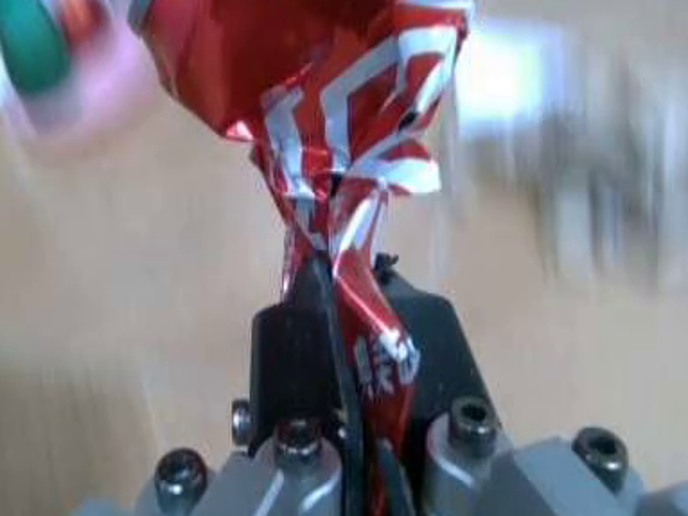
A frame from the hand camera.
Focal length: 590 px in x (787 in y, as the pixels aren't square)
### Taking depth into account, what's the distance between the spot at pixel <40, 412> and the spot at pixel <405, 155>?
1) 10.7 centimeters
2) 82.9 centimeters
3) 21.1 centimeters
4) 41.9 centimeters
4

### Taking the spot at pixel <295, 159> as the closer one, how much farther is the spot at pixel <209, 319>?
1) 33.8 centimeters
2) 49.2 centimeters
1

### The spot at pixel <18, 425> and the spot at pixel <209, 319>: distance?
1) 9.8 centimeters
2) 27.9 centimeters
3) 5.8 centimeters
4) 16.5 centimeters
4

### What is the distance between the spot at pixel <295, 159> and the spot at pixel <651, 123>, measured point to point?
1) 64.2 centimeters
2) 23.2 centimeters
3) 38.6 centimeters
4) 14.0 centimeters
3

### Check which of the spot at pixel <18, 425> and the spot at pixel <405, 155> is farther from the camera.
1) the spot at pixel <405, 155>
2) the spot at pixel <18, 425>
2

